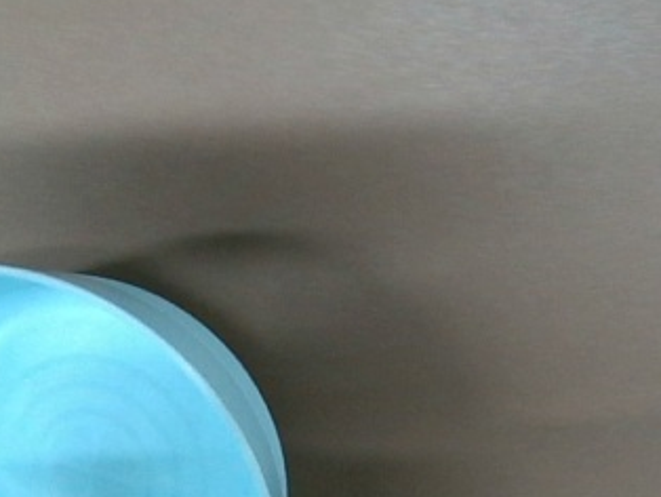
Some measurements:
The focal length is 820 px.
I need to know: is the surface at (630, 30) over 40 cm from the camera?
No
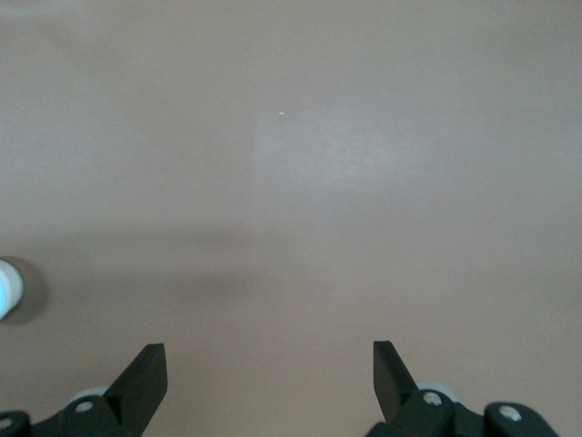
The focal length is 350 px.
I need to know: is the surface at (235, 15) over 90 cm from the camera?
No
